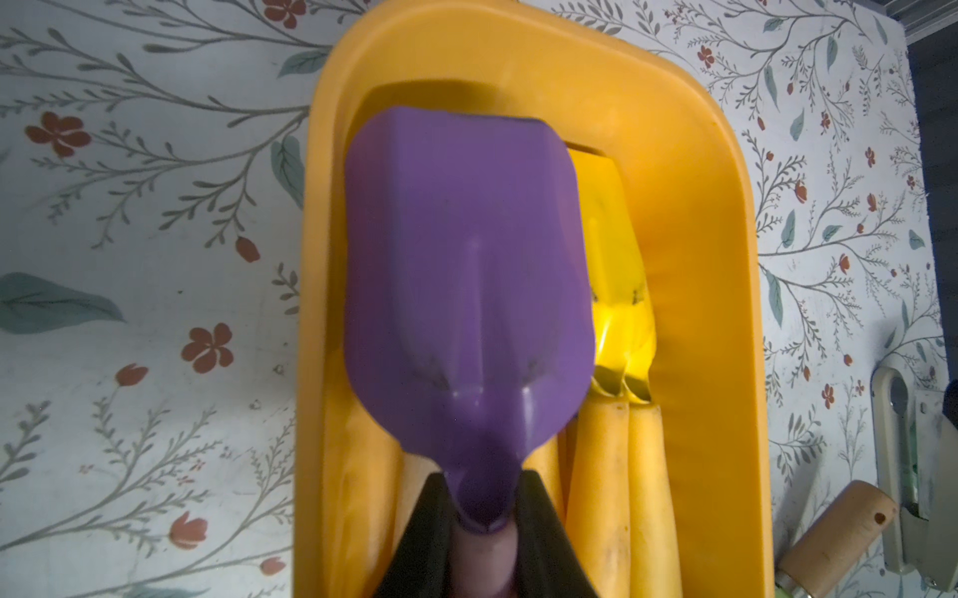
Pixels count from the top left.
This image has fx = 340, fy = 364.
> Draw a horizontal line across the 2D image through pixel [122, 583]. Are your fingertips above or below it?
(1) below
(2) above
2
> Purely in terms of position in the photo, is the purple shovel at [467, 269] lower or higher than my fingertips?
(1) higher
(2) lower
1
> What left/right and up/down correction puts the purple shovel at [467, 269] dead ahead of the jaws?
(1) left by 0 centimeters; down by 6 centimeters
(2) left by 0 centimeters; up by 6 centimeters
2
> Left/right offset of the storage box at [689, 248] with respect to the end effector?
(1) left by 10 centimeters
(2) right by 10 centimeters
2
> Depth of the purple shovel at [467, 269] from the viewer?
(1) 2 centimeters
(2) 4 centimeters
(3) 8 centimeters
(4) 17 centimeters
3
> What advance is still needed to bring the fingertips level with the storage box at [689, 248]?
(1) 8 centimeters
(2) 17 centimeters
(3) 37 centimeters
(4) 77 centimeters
1
